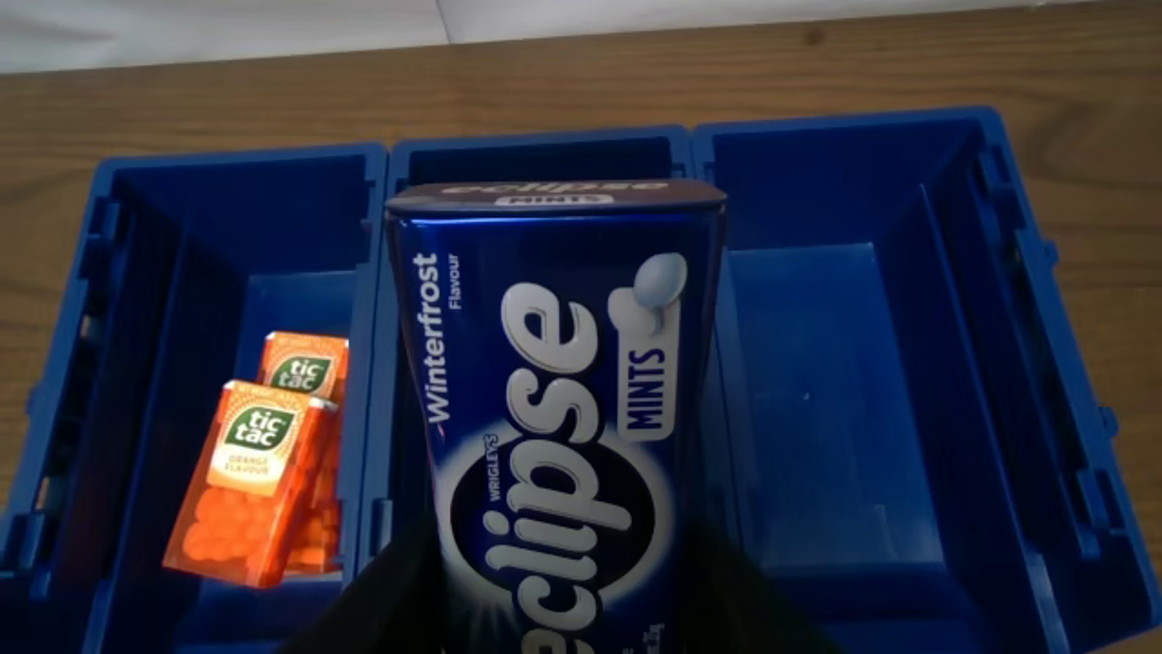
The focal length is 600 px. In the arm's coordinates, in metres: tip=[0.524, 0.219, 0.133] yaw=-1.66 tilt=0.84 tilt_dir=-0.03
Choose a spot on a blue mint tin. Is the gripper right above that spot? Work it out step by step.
Blue mint tin: pixel (552, 418)
Where the gripper would land: (579, 515)
Offset right in the image ≈ -0.002 m
Offset up in the image ≈ 0.009 m
Image right, in the arm's axes = (cos(yaw), sin(yaw)) = (cos(-1.66), sin(-1.66)) = (-0.089, -0.996)
Image up, in the arm's axes = (-sin(yaw), cos(yaw)) = (0.996, -0.089)
Move = offset right * image right + offset up * image up = -0.002 * (-0.089, -0.996) + 0.009 * (0.996, -0.089) = (0.009, 0.001) m
Target = tip + move = (0.524, 0.219) + (0.009, 0.001) = (0.533, 0.220) m
Length of the move = sqrt(0.009^2 + 0.001^2) = 0.009 m
Lined up (within 0.02 m)? 0.009 < 0.02, so yes
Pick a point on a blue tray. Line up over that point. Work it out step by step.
Blue tray: pixel (699, 155)
Where the gripper would land: (579, 515)
Offset right in the image ≈ 0.032 m
Offset up in the image ≈ 0.114 m
Image right, in the arm's axes = (cos(yaw), sin(yaw)) = (cos(-1.66), sin(-1.66)) = (-0.089, -0.996)
Image up, in the arm's axes = (-sin(yaw), cos(yaw)) = (0.996, -0.089)
Move = offset right * image right + offset up * image up = 0.032 * (-0.089, -0.996) + 0.114 * (0.996, -0.089) = (0.111, -0.042) m
Target = tip + move = (0.524, 0.219) + (0.111, -0.042) = (0.635, 0.177) m
Length of the move = sqrt(0.111^2 + (-0.042)^2) = 0.119 m
Lined up before moving (within 0.02 m)? 0.119 >= 0.02, so no
